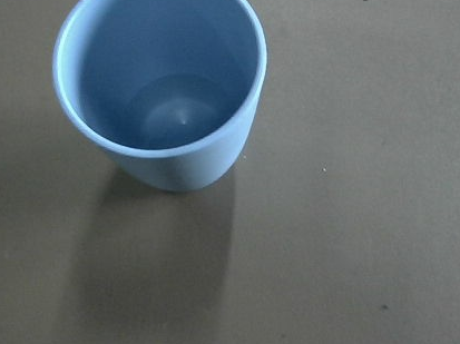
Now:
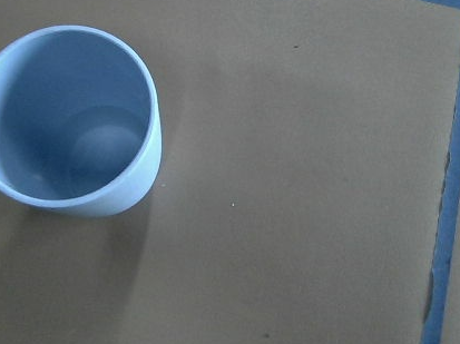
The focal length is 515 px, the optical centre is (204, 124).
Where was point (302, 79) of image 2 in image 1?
[377, 32]
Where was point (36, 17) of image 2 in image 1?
out of view
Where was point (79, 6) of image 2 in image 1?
out of view
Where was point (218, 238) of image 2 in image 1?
[314, 207]
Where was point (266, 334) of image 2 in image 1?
[384, 306]
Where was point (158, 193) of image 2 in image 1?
[241, 165]
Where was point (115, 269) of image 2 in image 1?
[204, 252]
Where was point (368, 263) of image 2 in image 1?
out of view
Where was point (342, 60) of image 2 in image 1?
[417, 8]
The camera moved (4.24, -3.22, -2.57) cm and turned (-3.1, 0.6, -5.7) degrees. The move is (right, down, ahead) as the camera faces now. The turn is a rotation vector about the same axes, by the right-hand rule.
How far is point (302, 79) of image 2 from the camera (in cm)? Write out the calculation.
In image 1: (377, 32)
Lens distortion: small
Corrected for the turn = (377, 32) rotated by (3.1, -0.6, 5.7) degrees = (382, 21)
Parallax in x = 382 − 302 = 80 px
Pixels from centre = 382 − 204 = 178 px
Depth = (focal length × move right − pixels from centre × move ahead) ÷ parallax = (515 × 4.24 − 178 × (-2.57)) ÷ 80 = (2183.6 − (-457.46)) ÷ 80 = 2641.06 ÷ 80 = 33.0 cm
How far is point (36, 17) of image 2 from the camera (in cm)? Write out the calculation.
In image 1: out of view, so can't triangulate
Depth ≈ 34.5 cm
